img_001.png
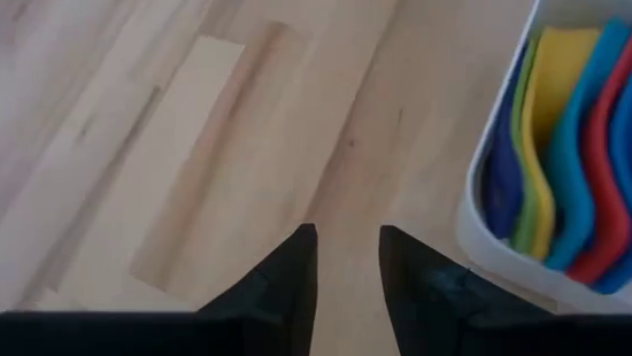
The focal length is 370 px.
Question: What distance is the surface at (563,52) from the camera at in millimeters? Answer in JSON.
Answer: {"value_mm": 154}

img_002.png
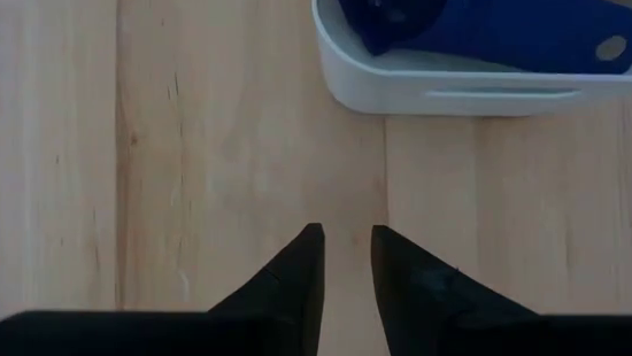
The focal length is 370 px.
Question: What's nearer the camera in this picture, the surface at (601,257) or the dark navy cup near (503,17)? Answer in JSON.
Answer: {"value": "dark navy cup near (503,17)"}

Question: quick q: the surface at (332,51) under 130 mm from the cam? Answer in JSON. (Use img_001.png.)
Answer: {"value": false}

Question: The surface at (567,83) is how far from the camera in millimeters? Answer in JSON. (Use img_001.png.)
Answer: {"value_mm": 148}

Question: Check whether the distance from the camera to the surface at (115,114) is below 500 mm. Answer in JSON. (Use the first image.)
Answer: {"value": true}

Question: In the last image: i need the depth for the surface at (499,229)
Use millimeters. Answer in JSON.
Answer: {"value_mm": 189}

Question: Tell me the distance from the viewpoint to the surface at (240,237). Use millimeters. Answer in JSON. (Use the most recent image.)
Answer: {"value_mm": 188}

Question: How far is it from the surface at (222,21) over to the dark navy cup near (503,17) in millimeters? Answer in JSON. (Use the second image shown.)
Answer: {"value_mm": 134}

